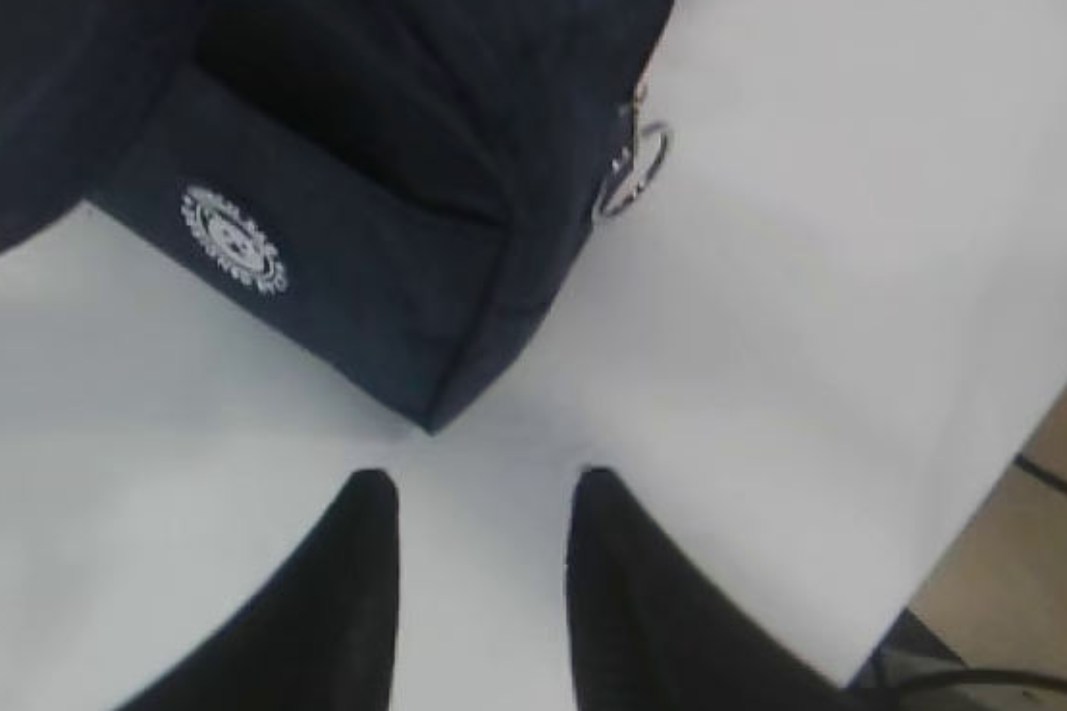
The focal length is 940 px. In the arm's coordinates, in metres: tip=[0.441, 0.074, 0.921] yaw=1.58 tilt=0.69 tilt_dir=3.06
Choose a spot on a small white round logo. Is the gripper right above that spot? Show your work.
Small white round logo: at (234, 241)
Going straight down, the gripper lands at: (437, 569)
Error right in the image ~ -0.057 m
Error up in the image ~ 0.081 m
Image right, in the arm's axes = (cos(yaw), sin(yaw)) = (cos(1.58), sin(1.58)) = (-0.009, 1.000)
Image up, in the arm's axes = (-sin(yaw), cos(yaw)) = (-1.000, -0.009)
Move = error right * image right + error up * image up = -0.057 * (-0.009, 1.000) + 0.081 * (-1.000, -0.009) = (-0.080, -0.058) m
New position = tip + move = (0.441, 0.074) + (-0.080, -0.058) = (0.361, 0.016) m
Length of the move = sqrt((-0.080)**2 + (-0.058)**2) = 0.099 m
Lined up (within 0.02 m)? 0.099 >= 0.02, so no
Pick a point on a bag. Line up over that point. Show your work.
Bag: at (341, 76)
Going straight down, the gripper lands at: (437, 569)
Error right in the image ~ -0.023 m
Error up in the image ~ 0.078 m
Image right, in the arm's axes = (cos(yaw), sin(yaw)) = (cos(1.58), sin(1.58)) = (-0.009, 1.000)
Image up, in the arm's axes = (-sin(yaw), cos(yaw)) = (-1.000, -0.009)
Move = error right * image right + error up * image up = -0.023 * (-0.009, 1.000) + 0.078 * (-1.000, -0.009) = (-0.078, -0.024) m
New position = tip + move = (0.441, 0.074) + (-0.078, -0.024) = (0.363, 0.050) m
Length of the move = sqrt((-0.078)**2 + (-0.024)**2) = 0.082 m
Lined up already (within 0.02 m)? 0.082 >= 0.02, so no
